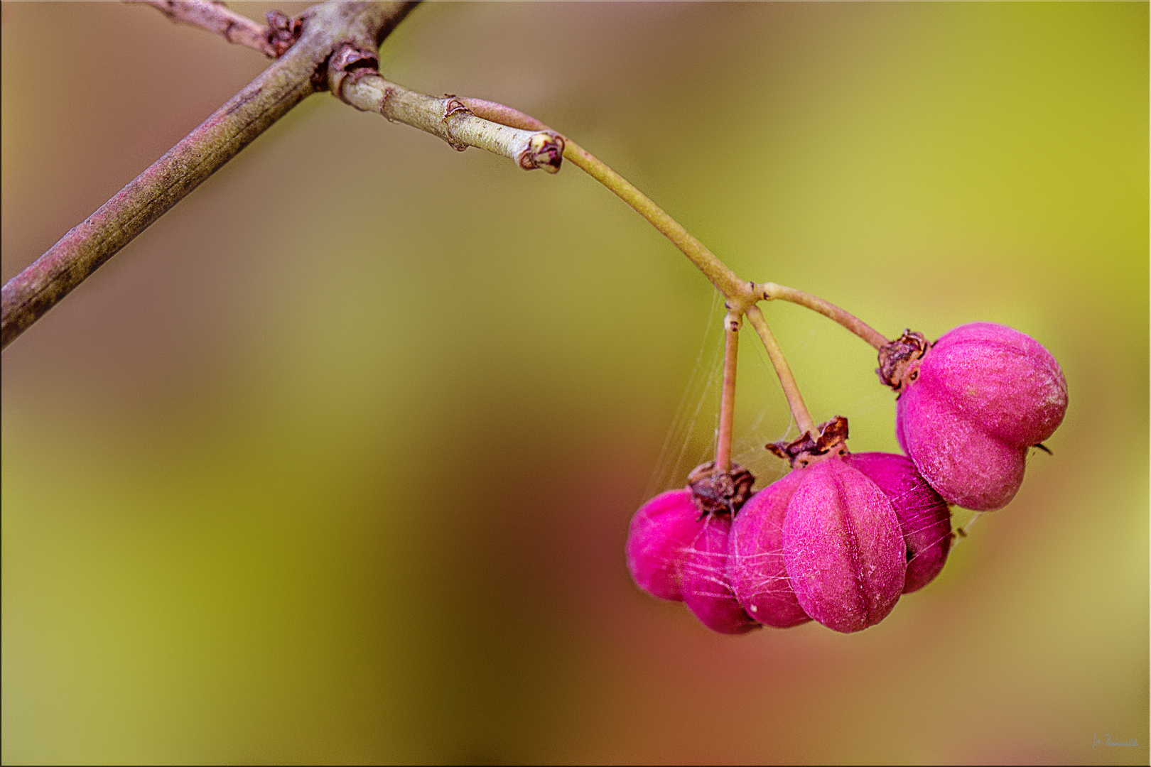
Prompt: What's the actual width across the pink spindle fruit located at <820, 542>? I need it in m.
Response: 0.013 metres

Prompt: What's the actual width across the lobed pink seed capsule located at <973, 408>? I need it in m.
Response: 0.012 metres

Prompt: Check the length of the cluster of pink berries located at <861, 496>. I need it in m.
Response: 0.031 metres

Prompt: What is the distance between the pink spindle fruit located at <820, 542> and the pale green stem located at <663, 224>, measured point to point? I need it in m.
Response: 0.023 metres

